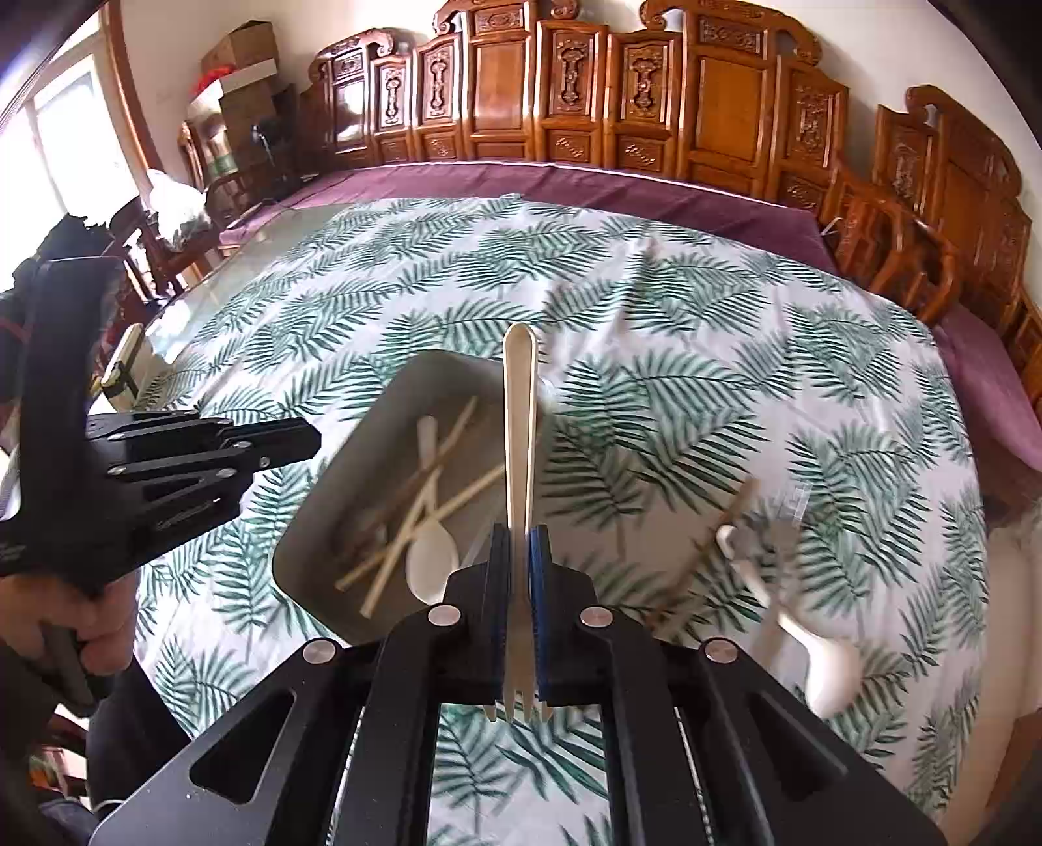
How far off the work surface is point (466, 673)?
17.4 centimeters
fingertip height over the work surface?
12.7 centimeters
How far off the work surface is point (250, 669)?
0.0 centimeters
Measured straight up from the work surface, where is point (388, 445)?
1.6 centimeters
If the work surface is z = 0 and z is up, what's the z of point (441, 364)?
4.2 centimeters
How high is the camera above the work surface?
25.4 centimeters
